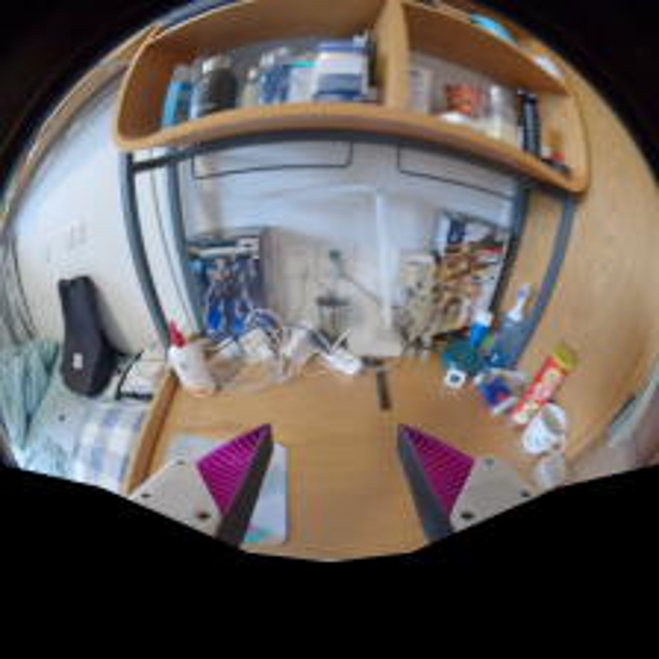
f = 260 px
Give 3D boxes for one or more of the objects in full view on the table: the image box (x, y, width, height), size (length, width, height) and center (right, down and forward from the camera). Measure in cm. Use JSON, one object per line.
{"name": "white power strip", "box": [321, 347, 41, 30], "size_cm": [9.8, 3.3, 5.3], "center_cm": [2.9, 8.3, 60.3]}

